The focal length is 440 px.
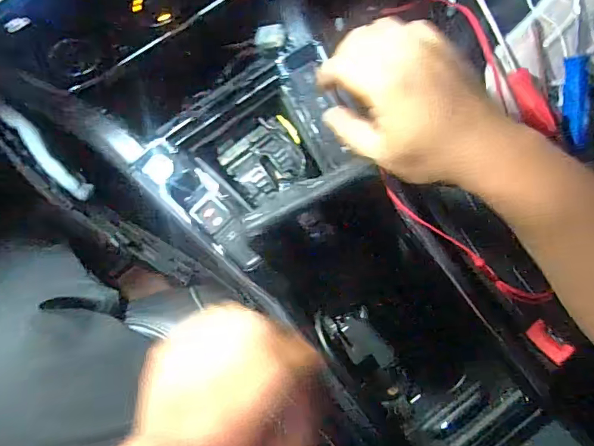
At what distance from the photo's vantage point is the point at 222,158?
47.7 cm

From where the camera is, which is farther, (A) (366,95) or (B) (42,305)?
(B) (42,305)

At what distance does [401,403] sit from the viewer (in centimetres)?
45.7

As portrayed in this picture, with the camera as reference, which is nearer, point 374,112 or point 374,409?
point 374,112

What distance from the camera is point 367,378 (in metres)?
0.467

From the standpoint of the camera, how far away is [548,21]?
42.8cm

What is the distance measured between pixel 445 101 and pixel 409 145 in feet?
0.120

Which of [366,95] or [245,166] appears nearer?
[366,95]

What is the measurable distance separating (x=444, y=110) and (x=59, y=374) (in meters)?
0.324

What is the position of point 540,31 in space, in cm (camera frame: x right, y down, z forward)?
(25.0, -19.6, 43.1)

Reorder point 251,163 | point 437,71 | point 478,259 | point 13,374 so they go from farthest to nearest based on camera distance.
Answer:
point 251,163 → point 478,259 → point 13,374 → point 437,71

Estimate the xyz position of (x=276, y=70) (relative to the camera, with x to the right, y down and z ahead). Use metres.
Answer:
(-0.020, -0.149, 0.432)

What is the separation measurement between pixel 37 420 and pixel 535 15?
558mm

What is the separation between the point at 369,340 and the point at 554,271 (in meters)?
0.202

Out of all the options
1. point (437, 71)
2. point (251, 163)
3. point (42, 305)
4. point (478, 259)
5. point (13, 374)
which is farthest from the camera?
point (251, 163)

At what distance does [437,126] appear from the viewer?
0.282 meters

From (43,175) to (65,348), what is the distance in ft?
0.799

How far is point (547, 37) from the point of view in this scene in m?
0.432

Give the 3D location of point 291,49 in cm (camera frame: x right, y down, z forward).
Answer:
(-0.4, -16.5, 41.8)

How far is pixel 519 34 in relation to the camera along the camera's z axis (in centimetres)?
43.3

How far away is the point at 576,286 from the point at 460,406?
6.47 inches

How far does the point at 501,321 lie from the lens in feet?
1.399

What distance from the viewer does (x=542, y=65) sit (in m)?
0.435
